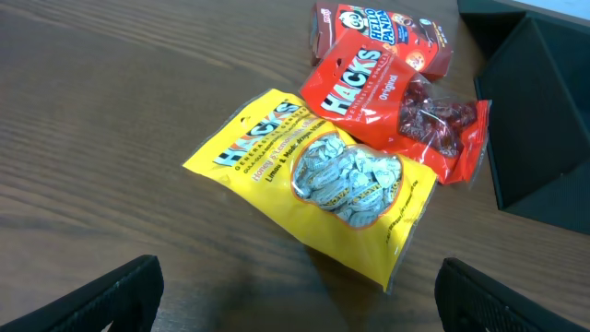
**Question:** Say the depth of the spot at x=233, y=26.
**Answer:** 0.334 m

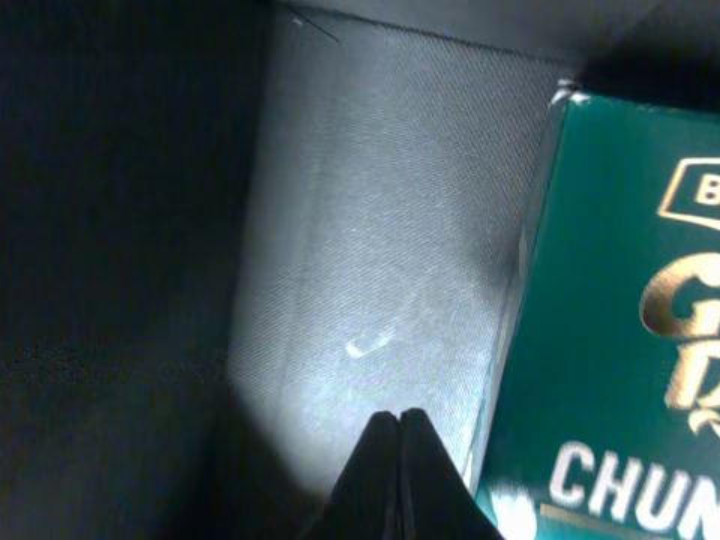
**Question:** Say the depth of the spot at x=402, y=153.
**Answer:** 0.120 m

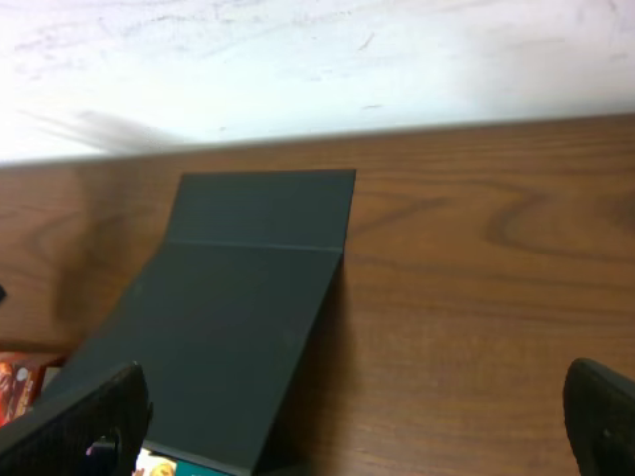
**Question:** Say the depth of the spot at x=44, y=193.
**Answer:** 0.566 m

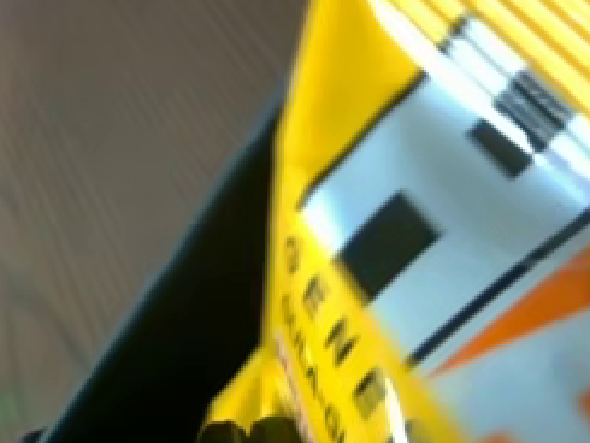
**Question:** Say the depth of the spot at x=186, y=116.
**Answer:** 0.234 m

